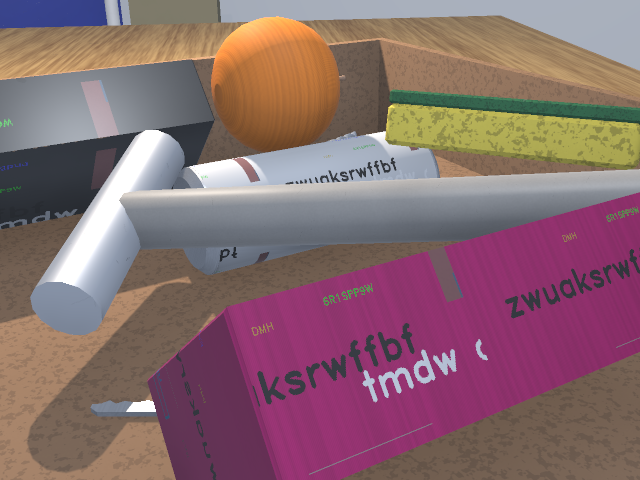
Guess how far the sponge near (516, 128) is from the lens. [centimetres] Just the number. 30
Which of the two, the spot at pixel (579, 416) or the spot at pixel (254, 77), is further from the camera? spot at pixel (254, 77)
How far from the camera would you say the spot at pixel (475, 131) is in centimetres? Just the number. 30
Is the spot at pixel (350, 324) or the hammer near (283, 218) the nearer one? spot at pixel (350, 324)
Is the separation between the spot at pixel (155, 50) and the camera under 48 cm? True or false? false
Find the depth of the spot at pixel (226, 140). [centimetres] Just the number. 51
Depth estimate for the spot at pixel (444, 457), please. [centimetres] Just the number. 23
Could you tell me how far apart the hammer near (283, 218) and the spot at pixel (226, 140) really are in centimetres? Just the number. 25
